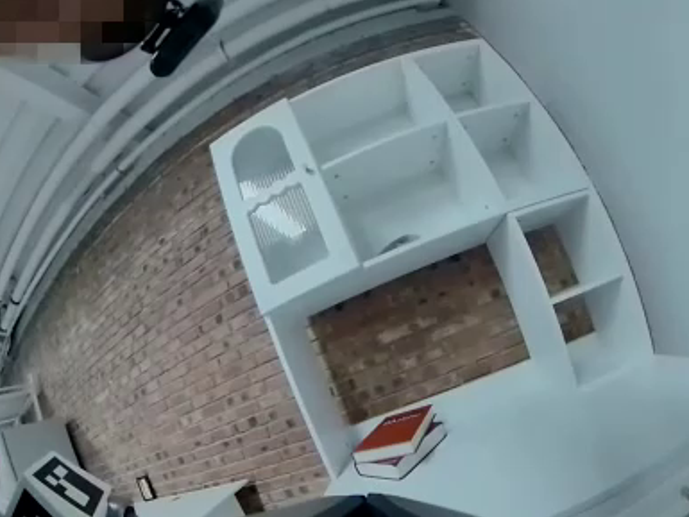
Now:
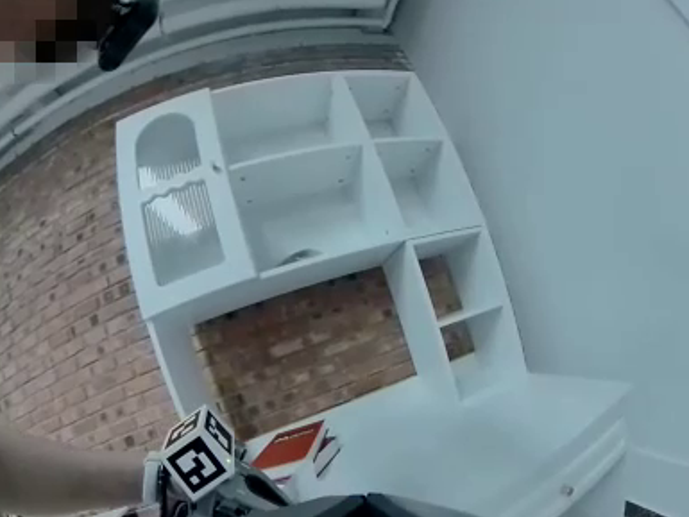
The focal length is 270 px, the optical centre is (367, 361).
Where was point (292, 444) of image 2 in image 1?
[399, 428]
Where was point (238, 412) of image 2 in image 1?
[350, 396]
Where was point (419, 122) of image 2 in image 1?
[500, 88]
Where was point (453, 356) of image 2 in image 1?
[571, 337]
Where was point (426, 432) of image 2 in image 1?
[538, 419]
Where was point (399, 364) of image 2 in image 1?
[511, 347]
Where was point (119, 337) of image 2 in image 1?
[241, 332]
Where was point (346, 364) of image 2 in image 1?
[454, 348]
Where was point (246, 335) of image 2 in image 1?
[355, 324]
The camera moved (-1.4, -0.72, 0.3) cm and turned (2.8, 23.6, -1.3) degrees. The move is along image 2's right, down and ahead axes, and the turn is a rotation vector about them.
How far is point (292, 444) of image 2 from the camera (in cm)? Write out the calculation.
Same point in image 1: (399, 428)
Lens distortion: small
With the camera's turn undone = (399, 428) rotated by (-2.8, -23.6, 1.3) degrees = (283, 445)
Parallax in x = 283 - 292 = -9 px, too small to triangulate
Depth by eye ≈ 68.6 cm
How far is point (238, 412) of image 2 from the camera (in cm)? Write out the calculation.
Same point in image 1: (350, 396)
Lens distortion: too large to triangulate
Depth by eye ≈ 90.5 cm
